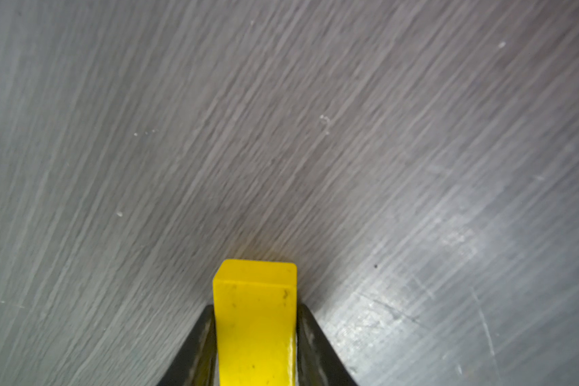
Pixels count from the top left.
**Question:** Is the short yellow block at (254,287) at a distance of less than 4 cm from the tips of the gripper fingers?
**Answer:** yes

